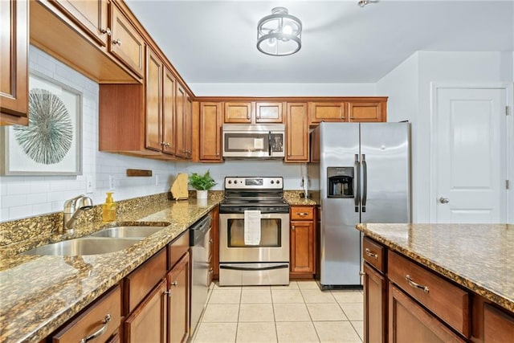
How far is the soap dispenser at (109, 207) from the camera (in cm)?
186.0
